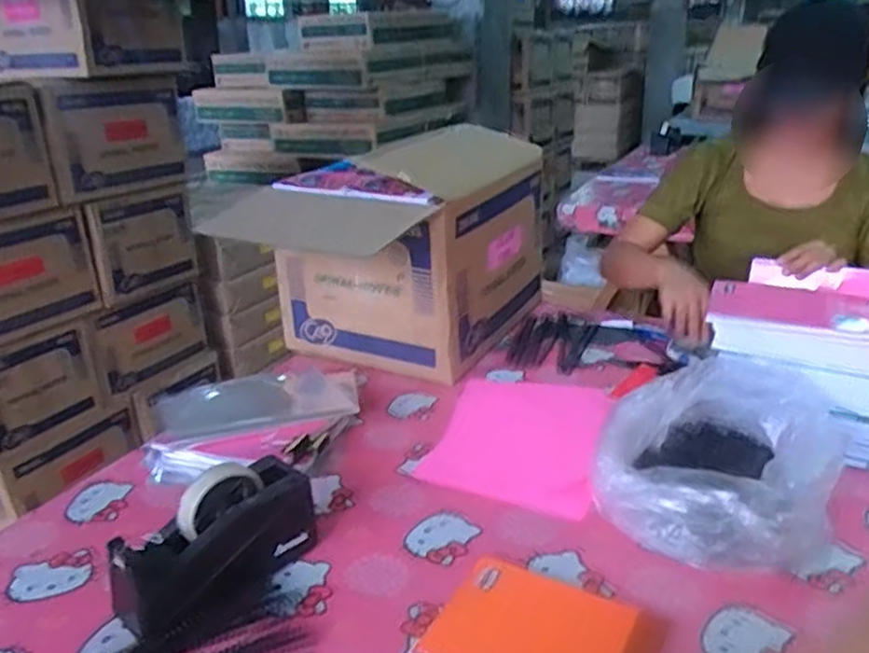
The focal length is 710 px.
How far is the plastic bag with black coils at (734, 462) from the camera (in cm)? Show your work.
Opposite edges: (591, 467), (843, 466)
Actual size ~ 29.2 cm
Size in pixels = sqrt((843 - 591)**2 + (467 - 466)**2) = 252 px
Distance from the camera = focal length * actual size / size in pixels = 710 * 29.2 / 252 = 82.3 cm
